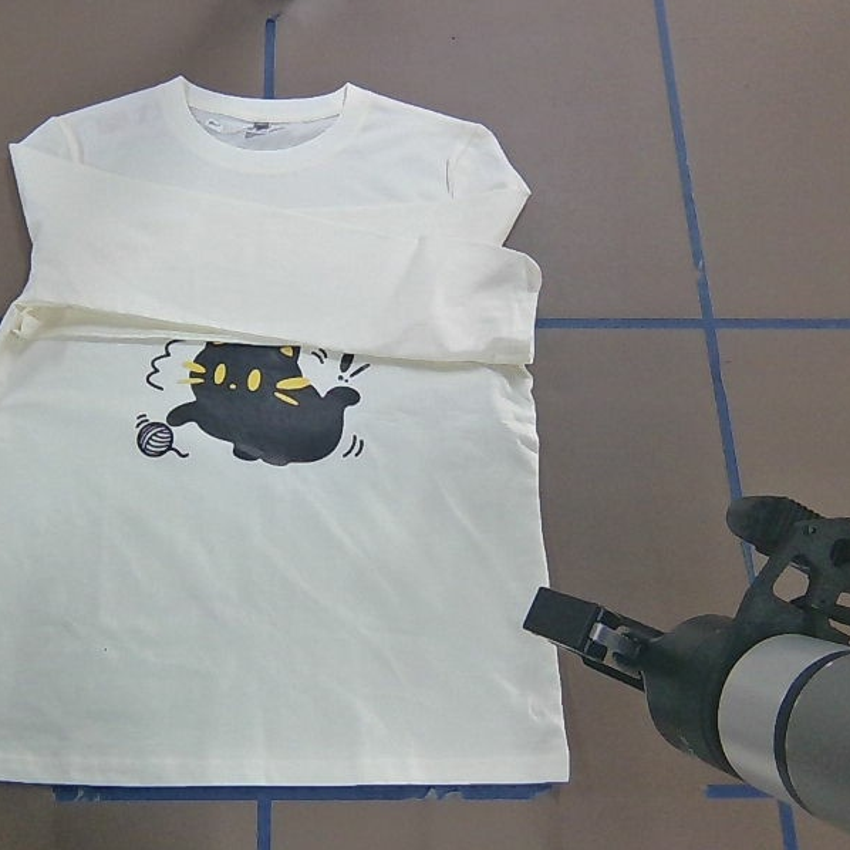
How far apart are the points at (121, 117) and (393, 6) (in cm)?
30.7
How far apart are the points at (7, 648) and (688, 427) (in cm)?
60.1
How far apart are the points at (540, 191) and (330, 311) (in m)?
0.24
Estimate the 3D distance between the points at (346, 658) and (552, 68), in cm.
63.2
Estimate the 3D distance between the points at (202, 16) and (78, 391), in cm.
43.3
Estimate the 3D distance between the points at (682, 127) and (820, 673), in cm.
71.2
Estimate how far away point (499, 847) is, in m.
0.74
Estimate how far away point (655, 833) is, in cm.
75.0
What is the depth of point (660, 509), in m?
0.84
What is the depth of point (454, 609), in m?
0.81
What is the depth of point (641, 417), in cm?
86.9
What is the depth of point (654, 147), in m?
0.97
